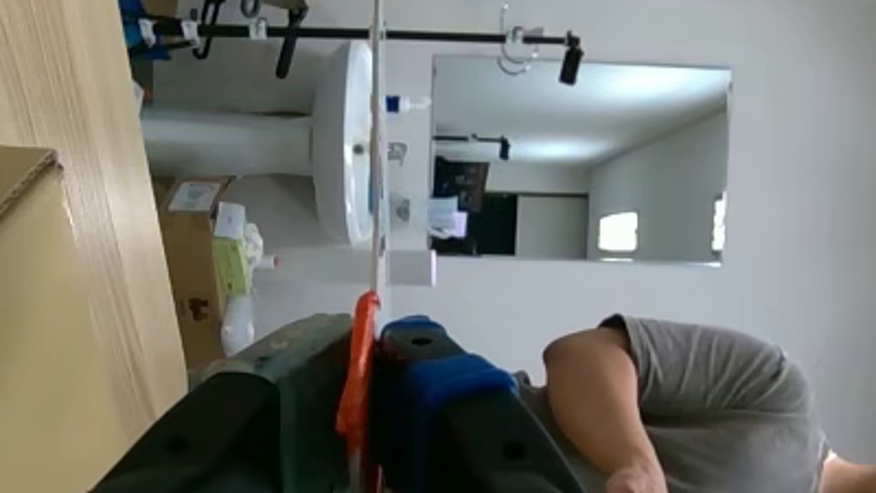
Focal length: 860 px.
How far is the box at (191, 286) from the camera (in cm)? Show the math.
Real size ≈ 49.8 cm
Endpoints: (191, 178), (191, 369)
Size in pixels = 369 - 178 = 191 px
Distance from the camera = focal length · real size / size in pixels = 860 · 49.8 / 191 = 224.2 cm
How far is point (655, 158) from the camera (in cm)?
261.9
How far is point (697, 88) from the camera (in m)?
2.429
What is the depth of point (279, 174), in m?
2.392
